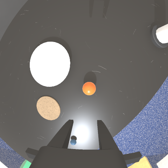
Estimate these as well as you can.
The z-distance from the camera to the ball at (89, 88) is 26.4 centimetres.
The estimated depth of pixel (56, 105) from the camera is 31.9 centimetres.
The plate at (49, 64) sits 29.3 centimetres from the camera.
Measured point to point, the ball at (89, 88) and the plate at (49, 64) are 14.9 centimetres apart.
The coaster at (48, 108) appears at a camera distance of 32.3 centimetres.
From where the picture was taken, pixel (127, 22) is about 25.4 centimetres away.
